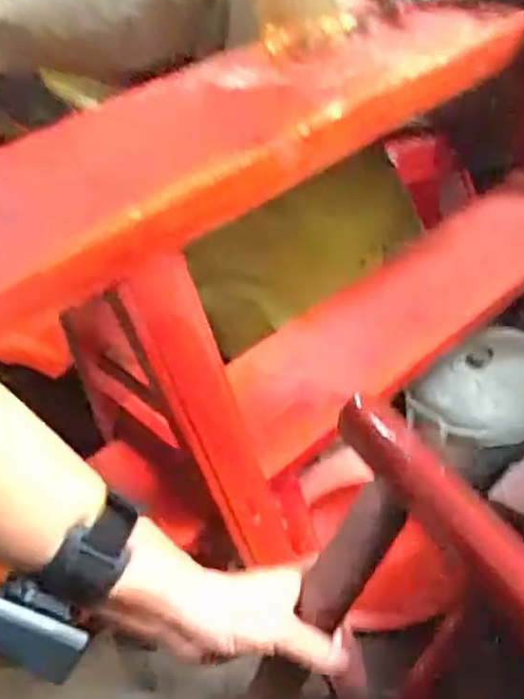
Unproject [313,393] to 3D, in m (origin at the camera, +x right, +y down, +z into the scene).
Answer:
(0.056, 0.049, 0.716)

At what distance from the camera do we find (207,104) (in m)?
0.615

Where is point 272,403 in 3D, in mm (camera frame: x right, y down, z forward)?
(14, 57, 698)

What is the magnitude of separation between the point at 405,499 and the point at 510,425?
0.693 m

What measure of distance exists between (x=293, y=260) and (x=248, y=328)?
4.78 inches

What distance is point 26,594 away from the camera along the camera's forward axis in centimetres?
37.4

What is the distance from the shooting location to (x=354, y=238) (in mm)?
1008

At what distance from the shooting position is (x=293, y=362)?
760mm

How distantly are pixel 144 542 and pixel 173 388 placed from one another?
15.0 centimetres

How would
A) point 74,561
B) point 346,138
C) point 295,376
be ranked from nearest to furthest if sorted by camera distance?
point 74,561 < point 346,138 < point 295,376

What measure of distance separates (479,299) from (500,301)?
0.086 ft

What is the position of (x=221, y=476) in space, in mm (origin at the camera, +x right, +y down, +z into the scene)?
(-29, 104, 559)

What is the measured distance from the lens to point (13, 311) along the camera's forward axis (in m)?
0.481

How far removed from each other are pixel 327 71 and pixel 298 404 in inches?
11.30

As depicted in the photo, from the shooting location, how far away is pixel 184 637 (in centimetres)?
39.7

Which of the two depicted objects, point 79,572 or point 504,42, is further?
point 504,42

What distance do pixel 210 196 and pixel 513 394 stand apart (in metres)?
0.704

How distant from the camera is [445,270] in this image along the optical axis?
821mm

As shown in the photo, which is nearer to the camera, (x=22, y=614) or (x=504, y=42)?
(x=22, y=614)

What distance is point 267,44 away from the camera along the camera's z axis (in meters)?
0.609

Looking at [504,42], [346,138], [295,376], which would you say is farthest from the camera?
[295,376]

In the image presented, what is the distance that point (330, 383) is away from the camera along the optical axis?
0.727 m
